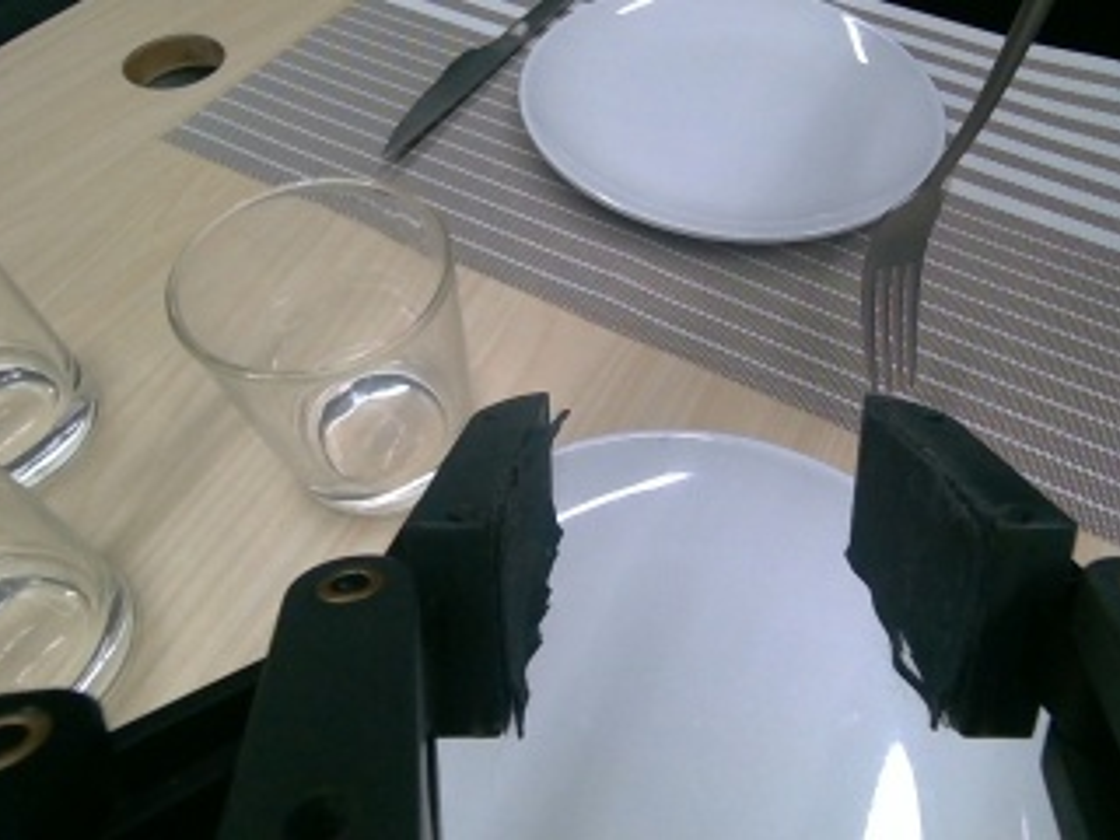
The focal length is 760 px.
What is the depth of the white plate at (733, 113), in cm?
35.7
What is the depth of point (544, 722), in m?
0.216
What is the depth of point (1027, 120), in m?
0.390
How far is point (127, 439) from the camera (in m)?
0.267
